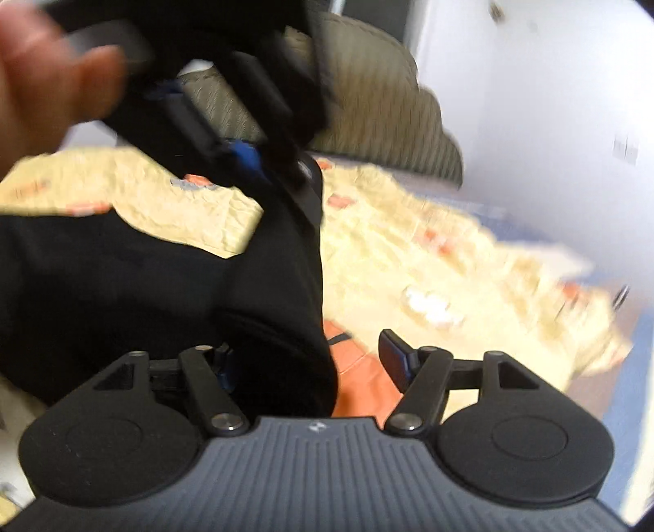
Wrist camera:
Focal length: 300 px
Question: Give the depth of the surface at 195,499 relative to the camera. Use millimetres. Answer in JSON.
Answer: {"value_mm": 36}

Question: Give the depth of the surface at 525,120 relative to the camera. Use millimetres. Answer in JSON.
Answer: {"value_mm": 1441}

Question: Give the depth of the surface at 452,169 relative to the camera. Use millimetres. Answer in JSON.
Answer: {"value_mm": 1866}

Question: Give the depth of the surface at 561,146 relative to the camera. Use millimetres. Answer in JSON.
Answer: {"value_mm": 1282}

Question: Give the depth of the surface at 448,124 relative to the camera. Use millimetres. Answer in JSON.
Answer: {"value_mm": 1769}

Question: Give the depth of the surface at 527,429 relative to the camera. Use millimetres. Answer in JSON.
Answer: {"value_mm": 49}

